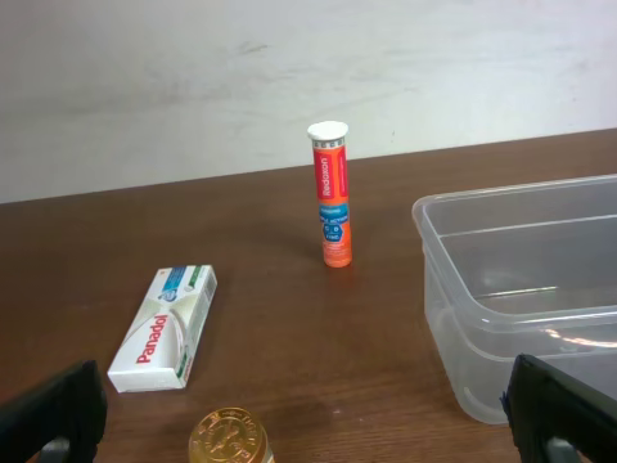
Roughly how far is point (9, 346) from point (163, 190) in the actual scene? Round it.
about 12 in

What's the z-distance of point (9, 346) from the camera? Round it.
about 14 in

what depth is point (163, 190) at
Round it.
about 24 in

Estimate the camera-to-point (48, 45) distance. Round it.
about 21 in

